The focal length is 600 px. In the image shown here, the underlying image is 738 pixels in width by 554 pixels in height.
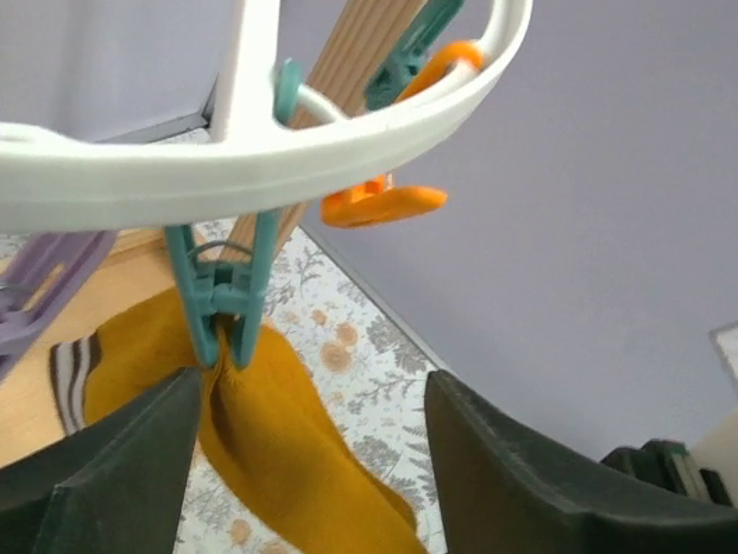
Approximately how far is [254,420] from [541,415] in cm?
71.2

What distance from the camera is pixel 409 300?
818 mm

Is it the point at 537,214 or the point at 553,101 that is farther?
the point at 537,214

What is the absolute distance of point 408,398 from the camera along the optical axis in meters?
0.711

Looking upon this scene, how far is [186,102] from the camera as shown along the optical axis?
817mm

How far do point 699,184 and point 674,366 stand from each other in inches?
8.16

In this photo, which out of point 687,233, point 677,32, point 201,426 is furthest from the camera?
point 687,233

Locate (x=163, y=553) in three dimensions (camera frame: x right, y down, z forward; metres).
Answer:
(-0.043, 0.058, 0.120)

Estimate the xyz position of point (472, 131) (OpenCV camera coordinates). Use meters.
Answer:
(0.117, -0.166, 0.706)

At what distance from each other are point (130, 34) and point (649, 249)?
0.603 meters

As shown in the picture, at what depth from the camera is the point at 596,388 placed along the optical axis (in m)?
0.750

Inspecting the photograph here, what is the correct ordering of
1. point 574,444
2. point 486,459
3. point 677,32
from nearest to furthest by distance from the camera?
point 486,459 → point 677,32 → point 574,444

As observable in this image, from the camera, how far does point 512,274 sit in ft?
2.458

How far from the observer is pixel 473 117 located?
2.295ft

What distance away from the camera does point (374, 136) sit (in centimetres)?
11.7

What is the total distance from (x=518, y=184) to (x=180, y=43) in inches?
17.16

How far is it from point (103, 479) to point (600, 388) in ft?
2.436

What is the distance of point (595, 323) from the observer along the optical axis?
2.365 feet

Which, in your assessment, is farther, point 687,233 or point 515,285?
point 515,285

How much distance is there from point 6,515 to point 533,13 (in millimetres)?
669

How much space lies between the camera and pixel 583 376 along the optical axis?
0.752 m

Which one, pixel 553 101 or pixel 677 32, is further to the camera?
pixel 553 101

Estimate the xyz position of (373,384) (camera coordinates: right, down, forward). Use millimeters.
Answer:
(4, 126, 698)
